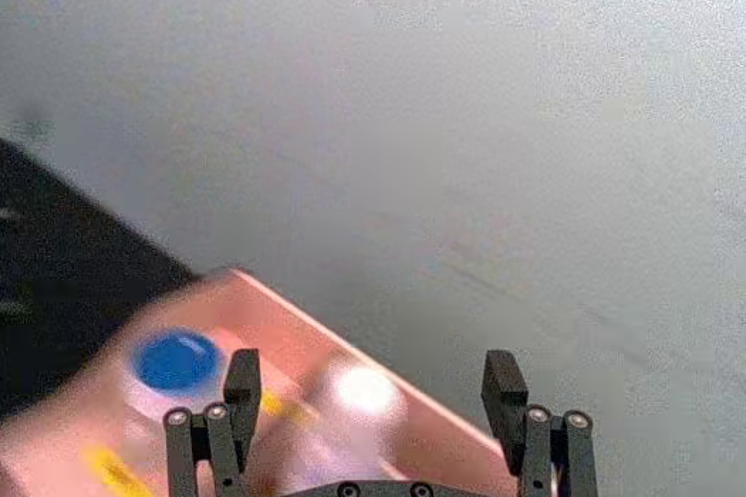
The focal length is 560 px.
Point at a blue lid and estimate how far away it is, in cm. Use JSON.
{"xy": [178, 359], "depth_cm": 30.8}
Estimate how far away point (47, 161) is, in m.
0.78
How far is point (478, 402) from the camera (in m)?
0.47
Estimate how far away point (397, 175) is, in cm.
46.6
